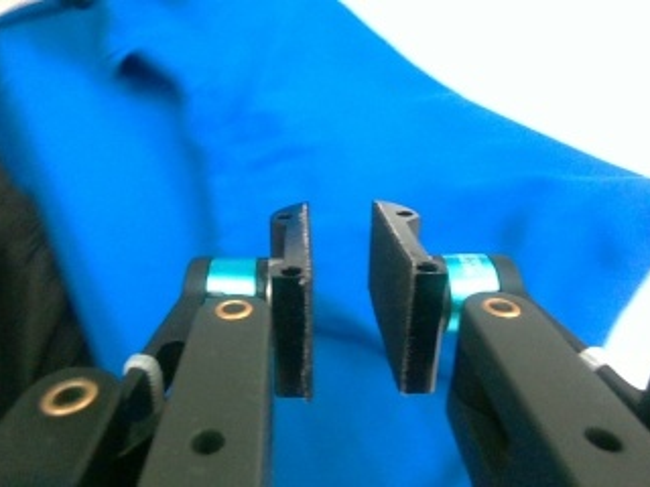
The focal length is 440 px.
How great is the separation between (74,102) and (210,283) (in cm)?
18.2

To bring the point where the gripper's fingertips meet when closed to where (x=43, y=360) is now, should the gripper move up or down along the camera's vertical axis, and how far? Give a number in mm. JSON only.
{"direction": "down", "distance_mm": 79}

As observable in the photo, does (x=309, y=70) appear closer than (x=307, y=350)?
No

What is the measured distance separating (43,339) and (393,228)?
31.9 centimetres

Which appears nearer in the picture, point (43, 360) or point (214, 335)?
point (214, 335)

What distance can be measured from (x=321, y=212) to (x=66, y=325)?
9.56 inches

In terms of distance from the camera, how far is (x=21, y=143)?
0.653 feet

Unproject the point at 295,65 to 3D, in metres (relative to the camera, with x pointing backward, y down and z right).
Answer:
(-0.234, -0.095, -0.016)

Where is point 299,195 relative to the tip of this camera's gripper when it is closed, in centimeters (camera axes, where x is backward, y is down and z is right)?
(-9.3, -2.9, -1.3)

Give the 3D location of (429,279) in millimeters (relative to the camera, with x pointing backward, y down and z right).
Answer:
(-80, 6, 18)

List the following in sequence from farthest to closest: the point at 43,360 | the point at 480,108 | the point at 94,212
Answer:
the point at 43,360, the point at 480,108, the point at 94,212

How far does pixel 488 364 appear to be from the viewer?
0.06 metres

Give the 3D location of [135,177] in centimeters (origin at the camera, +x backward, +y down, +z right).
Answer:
(-19.4, -3.0, -8.6)

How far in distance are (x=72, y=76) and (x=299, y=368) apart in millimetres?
212

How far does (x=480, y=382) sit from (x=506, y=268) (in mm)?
24

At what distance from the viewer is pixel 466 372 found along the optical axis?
0.240 feet

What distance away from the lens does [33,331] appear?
1.017 feet

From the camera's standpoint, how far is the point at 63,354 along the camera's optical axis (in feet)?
1.03

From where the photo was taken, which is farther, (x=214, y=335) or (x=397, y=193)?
(x=397, y=193)

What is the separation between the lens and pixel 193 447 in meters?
0.05

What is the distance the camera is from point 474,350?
6.9cm

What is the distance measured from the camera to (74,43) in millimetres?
234

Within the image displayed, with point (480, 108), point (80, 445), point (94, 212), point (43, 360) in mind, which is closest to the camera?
point (80, 445)

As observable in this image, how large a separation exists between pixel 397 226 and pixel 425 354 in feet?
0.09

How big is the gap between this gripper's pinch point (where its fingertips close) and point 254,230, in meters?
0.09

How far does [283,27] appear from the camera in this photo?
9.73 inches

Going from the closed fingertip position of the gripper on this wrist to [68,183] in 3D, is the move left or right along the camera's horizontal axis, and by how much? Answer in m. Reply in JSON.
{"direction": "left", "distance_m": 0.115}
